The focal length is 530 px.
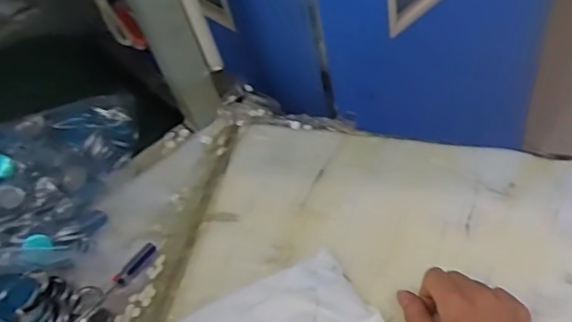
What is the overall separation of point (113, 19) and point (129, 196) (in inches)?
8.18

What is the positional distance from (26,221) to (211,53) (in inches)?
11.91

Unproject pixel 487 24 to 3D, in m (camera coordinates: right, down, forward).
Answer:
(0.340, -0.226, 0.879)

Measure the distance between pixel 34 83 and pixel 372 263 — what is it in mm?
955

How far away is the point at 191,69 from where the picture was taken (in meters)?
0.670

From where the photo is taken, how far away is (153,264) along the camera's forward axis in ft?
1.938

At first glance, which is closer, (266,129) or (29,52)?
(266,129)

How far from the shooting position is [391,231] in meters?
0.534

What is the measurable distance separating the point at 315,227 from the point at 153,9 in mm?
278

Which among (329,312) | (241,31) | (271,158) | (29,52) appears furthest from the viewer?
(29,52)

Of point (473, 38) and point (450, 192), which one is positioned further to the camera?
point (473, 38)

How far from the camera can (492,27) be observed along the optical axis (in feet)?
2.935

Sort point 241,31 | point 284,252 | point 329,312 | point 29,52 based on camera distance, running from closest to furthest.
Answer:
point 329,312
point 284,252
point 241,31
point 29,52

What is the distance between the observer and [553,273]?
484mm

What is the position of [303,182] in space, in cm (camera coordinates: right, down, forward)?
(2.3, 2.6, 59.9)

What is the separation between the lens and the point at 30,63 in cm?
119.1

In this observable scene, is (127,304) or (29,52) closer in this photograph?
(127,304)

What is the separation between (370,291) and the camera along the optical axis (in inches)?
19.40

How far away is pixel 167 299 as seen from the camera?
549 millimetres

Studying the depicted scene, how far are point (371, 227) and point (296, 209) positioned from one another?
86 millimetres

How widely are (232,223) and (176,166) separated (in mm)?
160

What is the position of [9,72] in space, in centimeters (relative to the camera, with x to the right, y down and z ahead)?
(-52.1, -16.2, 115.9)

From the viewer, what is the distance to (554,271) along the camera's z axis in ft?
1.592
